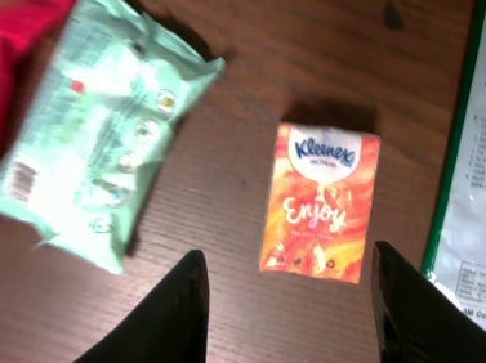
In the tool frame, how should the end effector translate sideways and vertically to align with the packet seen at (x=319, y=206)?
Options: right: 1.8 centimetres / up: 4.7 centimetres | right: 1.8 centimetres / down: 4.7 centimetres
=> right: 1.8 centimetres / down: 4.7 centimetres
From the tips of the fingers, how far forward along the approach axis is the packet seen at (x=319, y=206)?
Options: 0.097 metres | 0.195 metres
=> 0.097 metres
